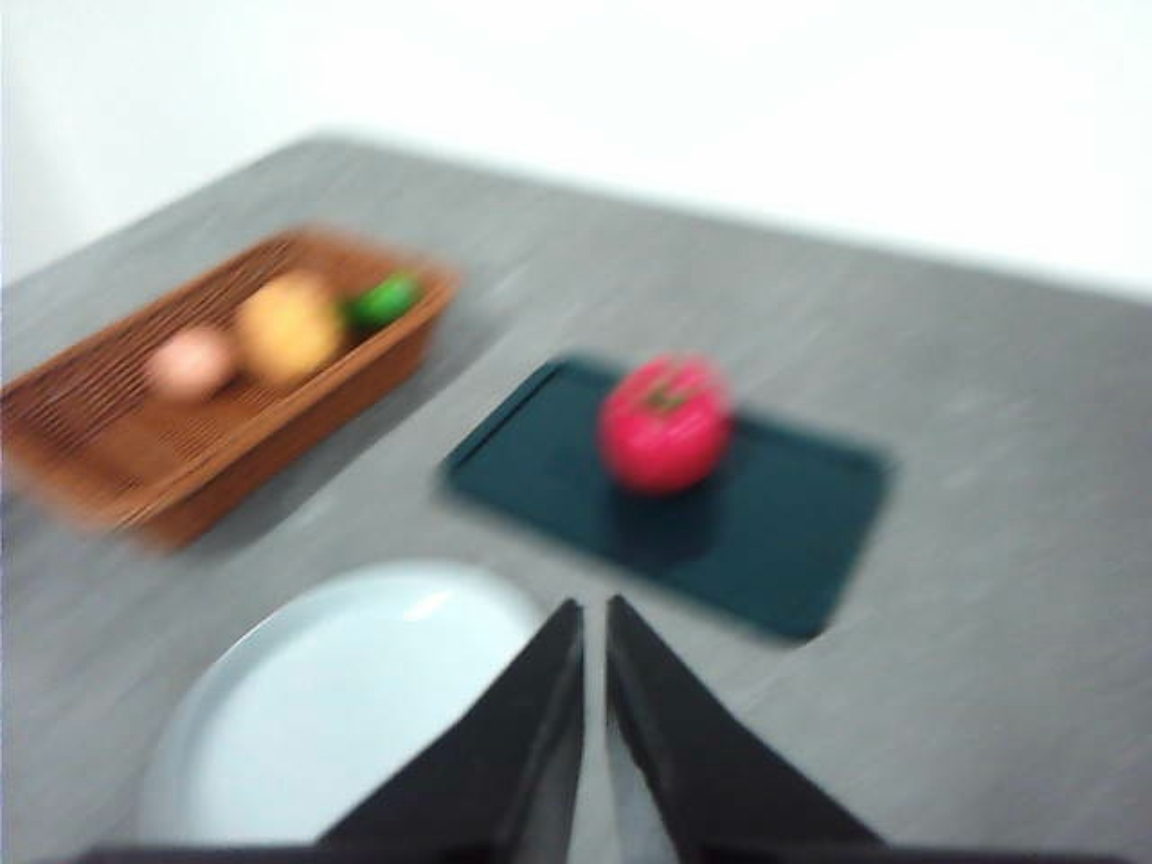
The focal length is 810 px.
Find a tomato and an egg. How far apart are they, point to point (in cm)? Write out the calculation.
Tomato: pixel (666, 418), depth ≈ 47.6 cm
Egg: pixel (193, 364), depth ≈ 58.5 cm
Offset in the image plane ≈ 33.2 cm
Depth offset = 58.5 - 47.6 = 10.9 cm
Distance = √(offset in the image plane² + depth offset²) = √(33.2² + 10.9²) = 34.9 cm
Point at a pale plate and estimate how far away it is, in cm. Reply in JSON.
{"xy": [337, 688], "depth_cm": 42.3}
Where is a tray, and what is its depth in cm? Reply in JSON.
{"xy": [117, 458], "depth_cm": 57.0}
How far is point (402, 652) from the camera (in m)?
0.437
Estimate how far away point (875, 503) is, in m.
0.504
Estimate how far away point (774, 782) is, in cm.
7.5
